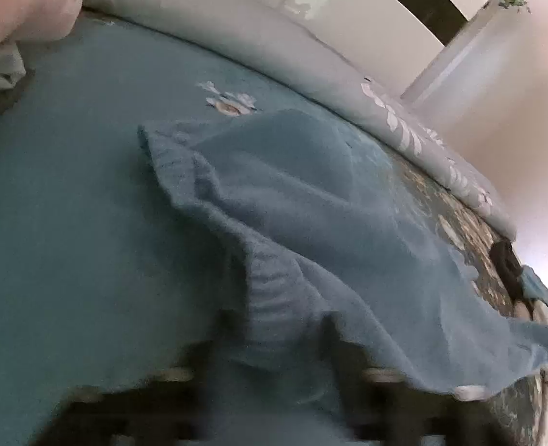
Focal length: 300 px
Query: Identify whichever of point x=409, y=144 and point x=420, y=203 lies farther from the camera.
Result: point x=409, y=144
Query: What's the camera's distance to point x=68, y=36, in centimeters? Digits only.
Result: 25.8
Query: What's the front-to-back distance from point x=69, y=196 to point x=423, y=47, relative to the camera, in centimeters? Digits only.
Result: 141.6
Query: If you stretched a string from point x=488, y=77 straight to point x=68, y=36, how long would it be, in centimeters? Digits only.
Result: 349.9
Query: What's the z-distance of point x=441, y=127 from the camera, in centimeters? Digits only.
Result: 276.0
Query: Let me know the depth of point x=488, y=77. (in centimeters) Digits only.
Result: 227.1
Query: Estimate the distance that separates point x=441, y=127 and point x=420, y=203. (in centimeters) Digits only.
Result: 292.5
